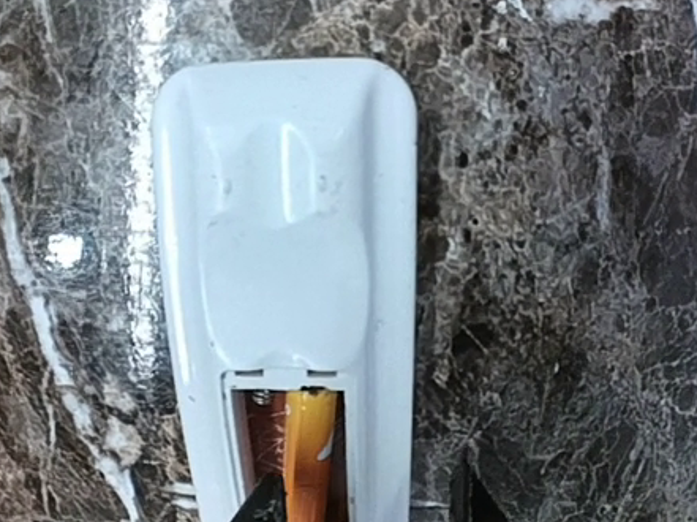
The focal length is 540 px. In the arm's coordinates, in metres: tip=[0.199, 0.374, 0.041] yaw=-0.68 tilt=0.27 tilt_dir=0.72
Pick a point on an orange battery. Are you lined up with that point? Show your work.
Orange battery: at (308, 442)
Going straight down, the gripper lands at: (366, 470)
Gap right in the image ≈ -0.012 m
Gap up in the image ≈ 0.008 m
Image right, in the arm's axes = (cos(yaw), sin(yaw)) = (cos(-0.68), sin(-0.68)) = (0.778, -0.629)
Image up, in the arm's axes = (-sin(yaw), cos(yaw)) = (0.629, 0.778)
Move = gap right × image right + gap up × image up = -0.012 × (0.778, -0.629) + 0.008 × (0.629, 0.778) = (-0.004, 0.014) m
Goal = tip + move = (0.199, 0.374) + (-0.004, 0.014) = (0.195, 0.388) m
Length of the move = √((-0.004)² + 0.014²) = 0.015 m
Lined up (within 0.02 m)? 0.015 < 0.02, so yes
